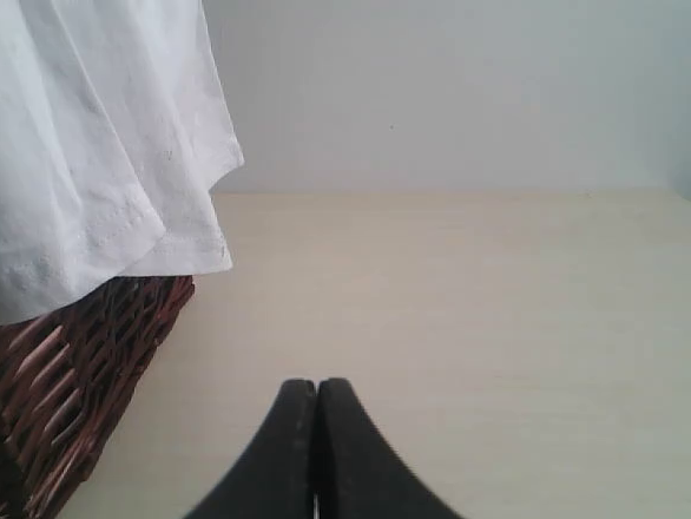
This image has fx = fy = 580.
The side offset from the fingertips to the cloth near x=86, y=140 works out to 3.3 inches left.
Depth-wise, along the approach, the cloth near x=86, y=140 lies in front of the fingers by 4.7 inches.
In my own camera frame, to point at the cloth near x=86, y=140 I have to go up.
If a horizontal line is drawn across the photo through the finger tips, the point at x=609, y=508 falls below it.
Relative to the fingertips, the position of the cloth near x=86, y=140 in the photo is higher.
